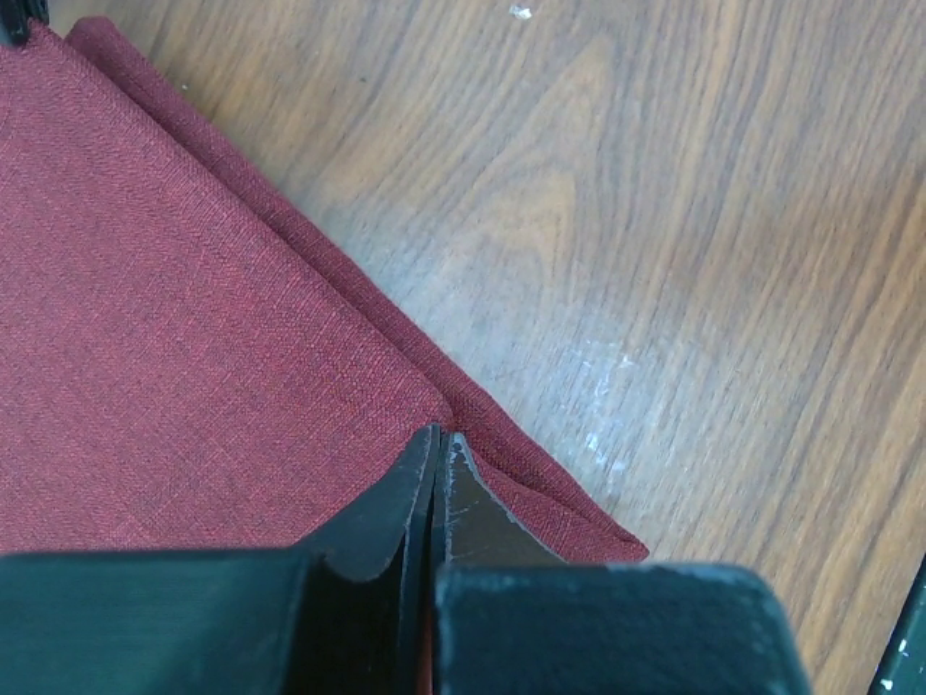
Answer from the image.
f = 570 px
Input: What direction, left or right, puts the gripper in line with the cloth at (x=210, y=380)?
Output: left
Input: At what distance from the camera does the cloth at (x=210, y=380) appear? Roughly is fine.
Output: 178 mm
